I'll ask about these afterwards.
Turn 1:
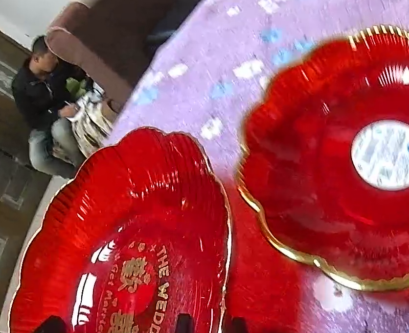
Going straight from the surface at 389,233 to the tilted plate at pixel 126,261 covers 164 mm.
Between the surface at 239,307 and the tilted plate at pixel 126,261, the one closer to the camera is the surface at 239,307.
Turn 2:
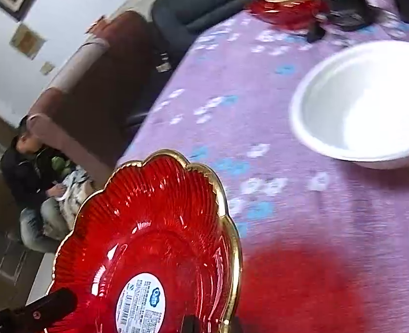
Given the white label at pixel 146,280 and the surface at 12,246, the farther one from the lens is the surface at 12,246.
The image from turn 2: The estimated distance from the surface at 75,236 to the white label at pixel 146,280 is 67 mm.
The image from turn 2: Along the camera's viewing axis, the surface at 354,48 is 224 mm out.
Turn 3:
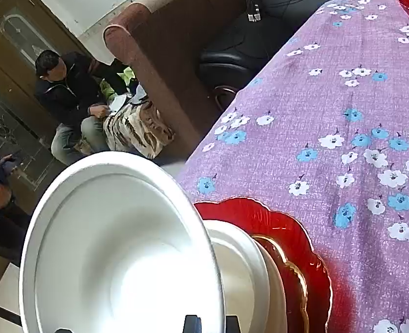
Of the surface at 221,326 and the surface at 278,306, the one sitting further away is the surface at 278,306.
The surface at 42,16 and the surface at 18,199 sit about 1917 mm from each other.
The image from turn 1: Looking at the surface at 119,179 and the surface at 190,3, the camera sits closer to the surface at 119,179.
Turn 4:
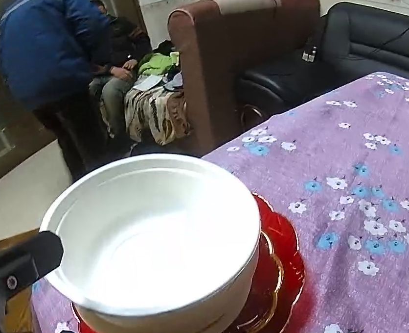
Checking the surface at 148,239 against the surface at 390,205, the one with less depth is the surface at 148,239.
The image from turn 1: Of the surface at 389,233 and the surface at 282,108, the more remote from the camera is the surface at 282,108.
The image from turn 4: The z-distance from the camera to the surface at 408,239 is 261 mm.
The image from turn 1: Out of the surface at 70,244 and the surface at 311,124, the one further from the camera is the surface at 70,244.
